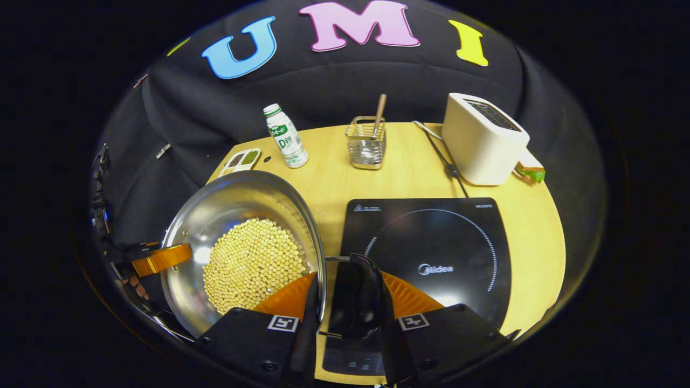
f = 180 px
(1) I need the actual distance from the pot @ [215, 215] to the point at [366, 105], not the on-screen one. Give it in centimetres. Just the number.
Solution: 64.1
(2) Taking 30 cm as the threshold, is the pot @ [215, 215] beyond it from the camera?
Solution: No
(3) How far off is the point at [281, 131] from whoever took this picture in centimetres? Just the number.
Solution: 36.7
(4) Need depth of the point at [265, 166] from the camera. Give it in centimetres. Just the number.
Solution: 51.6
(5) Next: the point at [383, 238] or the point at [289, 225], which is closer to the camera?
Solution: point at [289, 225]
